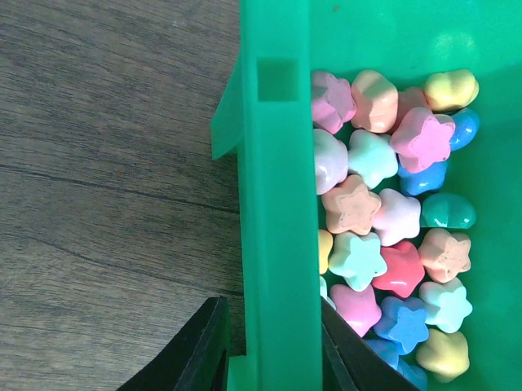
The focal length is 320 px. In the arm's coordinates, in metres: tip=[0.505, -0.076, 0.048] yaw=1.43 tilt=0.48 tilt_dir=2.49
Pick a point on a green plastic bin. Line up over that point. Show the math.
Green plastic bin: at (409, 40)
Going straight down, the gripper lands at: (244, 282)
Error right in the image ≈ 0.050 m
Error up in the image ≈ 0.087 m
Image right, in the arm's axes = (cos(yaw), sin(yaw)) = (cos(1.43), sin(1.43)) = (0.140, 0.990)
Image up, in the arm's axes = (-sin(yaw), cos(yaw)) = (-0.990, 0.140)
Move = error right · image right + error up · image up = 0.050 · (0.140, 0.990) + 0.087 · (-0.990, 0.140) = (-0.079, 0.062) m
Target = tip + move = (0.505, -0.076) + (-0.079, 0.062) = (0.426, -0.014) m
Length of the move = √((-0.079)² + 0.062²) = 0.100 m
Lined up before moving (within 0.02 m)? 0.100 ≥ 0.02, so no
